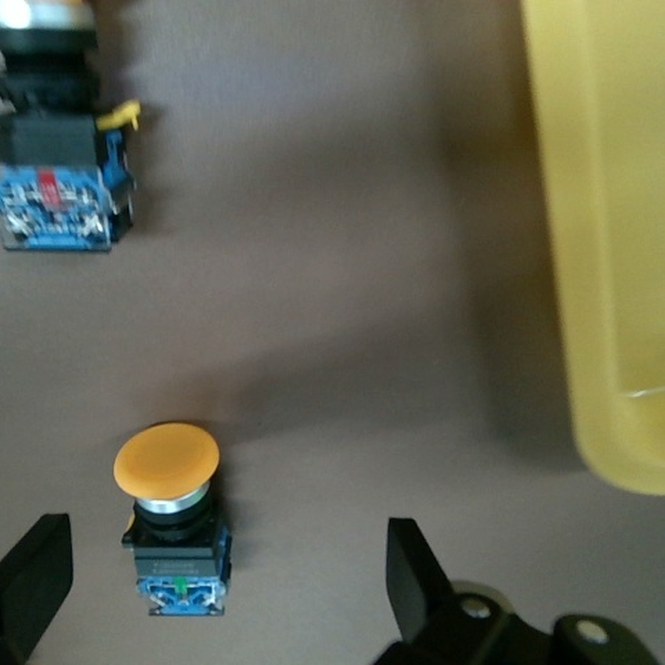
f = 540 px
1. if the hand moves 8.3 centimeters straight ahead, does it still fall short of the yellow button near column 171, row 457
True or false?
false
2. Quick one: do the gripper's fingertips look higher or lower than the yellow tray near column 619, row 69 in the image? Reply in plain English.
The gripper's fingertips are lower in the image.
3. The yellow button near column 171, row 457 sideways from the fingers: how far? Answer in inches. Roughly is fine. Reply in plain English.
The lateral move that lines the hand up with the yellow button near column 171, row 457 is 1 inch left.
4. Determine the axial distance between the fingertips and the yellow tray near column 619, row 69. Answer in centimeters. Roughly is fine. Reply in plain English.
The axial distance from the jaws to the yellow tray near column 619, row 69 is 1 centimeter.
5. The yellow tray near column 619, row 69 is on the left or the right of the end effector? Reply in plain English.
For alignment with the yellow tray near column 619, row 69, the direction of travel is right.
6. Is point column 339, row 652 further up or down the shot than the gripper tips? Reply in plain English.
Point column 339, row 652 is further down in the shot.
